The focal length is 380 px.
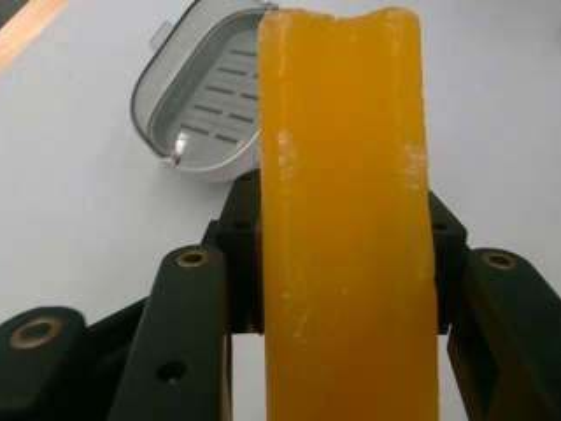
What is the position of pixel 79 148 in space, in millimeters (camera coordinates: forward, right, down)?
(296, -152, -47)

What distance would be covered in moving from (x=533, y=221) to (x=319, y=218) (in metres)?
0.226

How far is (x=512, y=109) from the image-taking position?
0.864ft

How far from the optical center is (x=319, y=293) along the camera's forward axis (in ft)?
0.244

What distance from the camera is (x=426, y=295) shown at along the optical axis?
0.245 ft

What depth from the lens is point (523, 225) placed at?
23.9 cm

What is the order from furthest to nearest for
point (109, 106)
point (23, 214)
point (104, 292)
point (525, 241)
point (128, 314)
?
1. point (109, 106)
2. point (23, 214)
3. point (104, 292)
4. point (525, 241)
5. point (128, 314)

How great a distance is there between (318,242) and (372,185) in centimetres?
1.6

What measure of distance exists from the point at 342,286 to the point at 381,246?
0.011m

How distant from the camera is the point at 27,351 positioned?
0.057 meters

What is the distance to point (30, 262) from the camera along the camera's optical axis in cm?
27.1

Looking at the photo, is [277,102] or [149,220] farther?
[149,220]

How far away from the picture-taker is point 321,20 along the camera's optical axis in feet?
0.265

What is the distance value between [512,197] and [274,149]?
0.750 ft

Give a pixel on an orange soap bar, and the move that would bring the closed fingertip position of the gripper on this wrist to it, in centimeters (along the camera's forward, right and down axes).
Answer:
(346,218), offset (-3.1, 0.3, 0.6)

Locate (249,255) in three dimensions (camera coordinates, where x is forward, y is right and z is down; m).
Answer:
(0.084, -0.007, 0.010)

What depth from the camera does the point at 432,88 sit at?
0.275m

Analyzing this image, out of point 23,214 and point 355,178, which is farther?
point 23,214
